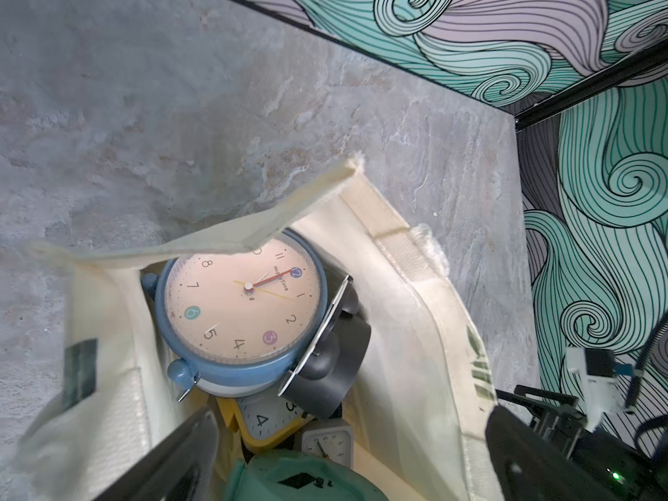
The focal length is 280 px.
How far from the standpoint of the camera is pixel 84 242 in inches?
11.65

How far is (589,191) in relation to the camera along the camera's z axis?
1.998ft

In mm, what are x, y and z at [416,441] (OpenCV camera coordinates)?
(73, 157, 239)

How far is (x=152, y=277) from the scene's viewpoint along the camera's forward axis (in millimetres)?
206

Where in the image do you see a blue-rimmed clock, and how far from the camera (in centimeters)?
(242, 303), 21.2 centimeters

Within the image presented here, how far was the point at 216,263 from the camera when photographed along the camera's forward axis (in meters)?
0.226

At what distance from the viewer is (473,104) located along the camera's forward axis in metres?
0.613

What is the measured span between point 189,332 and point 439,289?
6.46 inches

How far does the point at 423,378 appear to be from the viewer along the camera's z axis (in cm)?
22.1

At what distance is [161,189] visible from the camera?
330mm

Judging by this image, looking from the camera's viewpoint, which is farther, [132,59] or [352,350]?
[132,59]

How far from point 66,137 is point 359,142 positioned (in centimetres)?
35.2

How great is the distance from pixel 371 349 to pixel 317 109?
338 mm

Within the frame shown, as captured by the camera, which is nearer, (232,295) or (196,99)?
(232,295)

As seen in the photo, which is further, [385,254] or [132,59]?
[132,59]

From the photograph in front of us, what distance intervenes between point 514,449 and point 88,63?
455mm

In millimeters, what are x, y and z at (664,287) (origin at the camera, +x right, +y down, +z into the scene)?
(654, 67, 509)

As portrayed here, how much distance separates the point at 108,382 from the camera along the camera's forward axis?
107mm
